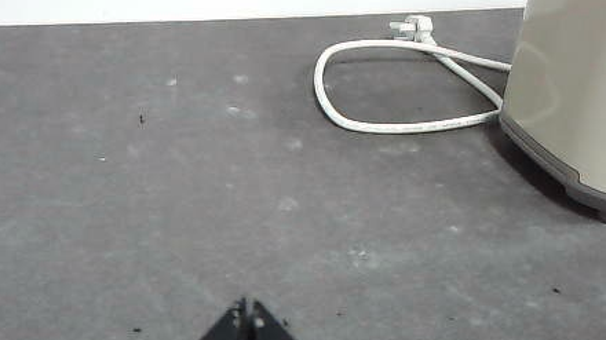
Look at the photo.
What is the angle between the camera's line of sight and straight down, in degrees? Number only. 61
